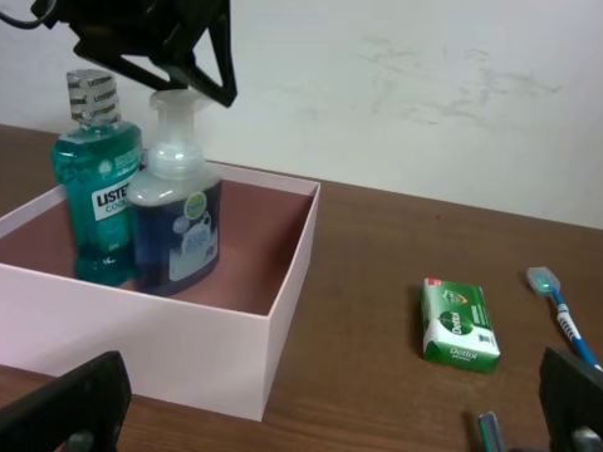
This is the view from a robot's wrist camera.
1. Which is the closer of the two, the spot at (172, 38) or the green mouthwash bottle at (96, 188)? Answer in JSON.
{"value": "spot at (172, 38)"}
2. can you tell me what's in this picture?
a pale pink box on a brown wooden table holds a listerine bottle and a pump bottle, with a green dettol box, a toothbrush and another thin item lying nearby and black gripper parts in view.
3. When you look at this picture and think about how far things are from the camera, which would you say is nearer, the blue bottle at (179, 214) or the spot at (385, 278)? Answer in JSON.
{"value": "blue bottle at (179, 214)"}
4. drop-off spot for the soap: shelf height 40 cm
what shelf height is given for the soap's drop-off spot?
40 cm
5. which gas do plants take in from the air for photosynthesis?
carbon dioxide
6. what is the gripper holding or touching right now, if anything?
it looks to be at the top of the pump bottle
